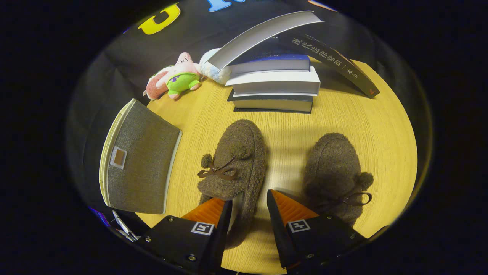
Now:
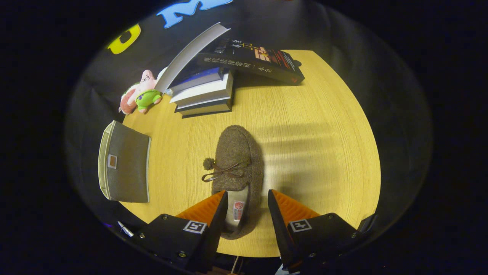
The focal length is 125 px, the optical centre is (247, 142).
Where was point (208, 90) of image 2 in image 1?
[290, 79]
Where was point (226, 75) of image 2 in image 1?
[312, 67]
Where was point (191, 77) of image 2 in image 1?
[266, 57]
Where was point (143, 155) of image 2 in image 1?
[166, 152]
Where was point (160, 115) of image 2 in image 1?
[198, 104]
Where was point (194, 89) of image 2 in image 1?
[267, 74]
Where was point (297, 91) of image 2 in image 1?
[372, 104]
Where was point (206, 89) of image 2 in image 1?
[287, 76]
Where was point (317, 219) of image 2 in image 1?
on the gripper
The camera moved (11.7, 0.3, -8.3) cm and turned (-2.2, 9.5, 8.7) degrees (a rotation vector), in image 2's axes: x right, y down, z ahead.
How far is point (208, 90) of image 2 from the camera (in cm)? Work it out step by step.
Match in image 1: (290, 79)
Lens distortion: too large to triangulate
Depth ≈ 26.0 cm
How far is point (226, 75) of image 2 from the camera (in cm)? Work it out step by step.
Match in image 1: (312, 67)
Lens distortion: too large to triangulate
Depth ≈ 26.5 cm
